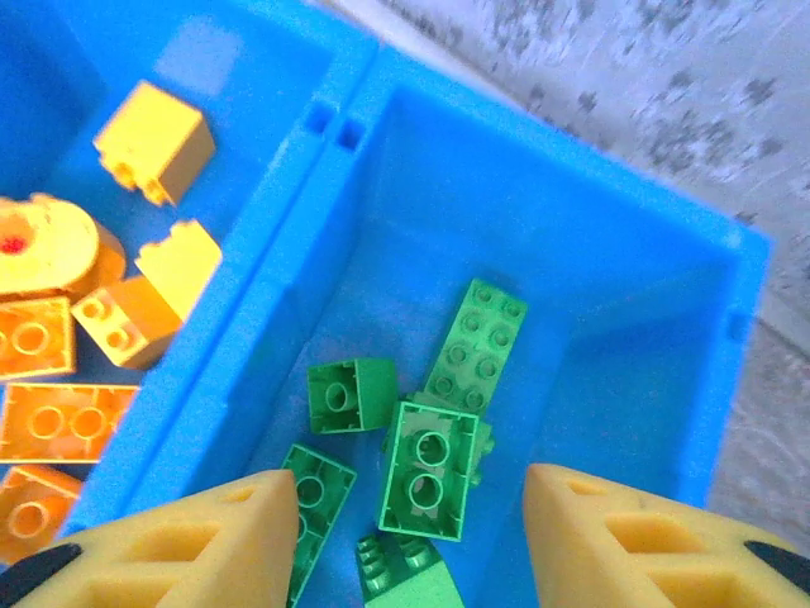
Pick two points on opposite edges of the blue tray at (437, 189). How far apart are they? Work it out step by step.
Actual size ≈ 14.9 cm
Opposite edges: (252, 282), (701, 502)
Size in the image = √((701 - 252)² + (502 - 282)²) = 500 px
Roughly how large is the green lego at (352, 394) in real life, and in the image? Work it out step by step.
Actual size ≈ 4.1 cm
Opposite edges: (308, 398), (397, 392)
Size in the image = √((397 - 308)² + (398 - 392)²) = 89 px
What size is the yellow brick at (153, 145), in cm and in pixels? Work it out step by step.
Actual size ≈ 5.1 cm
Opposite edges: (123, 187), (185, 103)
Size in the image = √((185 - 123)² + (187 - 103)²) = 104 px
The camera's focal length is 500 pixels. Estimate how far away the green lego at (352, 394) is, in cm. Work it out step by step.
Depth = focal length × actual size / size in the image = 500 × 4.1 / 89 = 23.0 cm
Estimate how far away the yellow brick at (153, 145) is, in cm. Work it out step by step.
Depth = focal length × actual size / size in the image = 500 × 5.1 / 104 = 24.5 cm
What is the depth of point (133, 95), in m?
0.225
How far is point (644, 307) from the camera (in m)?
0.210
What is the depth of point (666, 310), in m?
0.194
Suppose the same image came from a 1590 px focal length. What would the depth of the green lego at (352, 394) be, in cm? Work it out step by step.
Depth = focal length × actual size / size in the image = 1590 × 4.1 / 89 = 73.2 cm
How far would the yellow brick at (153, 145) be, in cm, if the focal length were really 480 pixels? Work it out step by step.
Depth = focal length × actual size / size in the image = 480 × 5.1 / 104 = 23.5 cm
